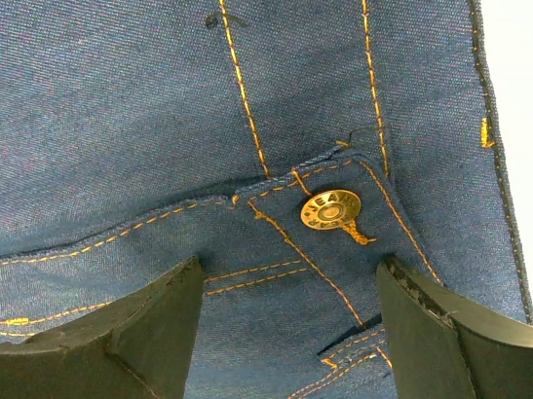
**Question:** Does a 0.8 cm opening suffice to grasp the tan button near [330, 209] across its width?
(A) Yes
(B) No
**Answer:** B

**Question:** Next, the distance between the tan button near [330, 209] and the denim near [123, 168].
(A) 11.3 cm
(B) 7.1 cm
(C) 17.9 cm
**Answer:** B

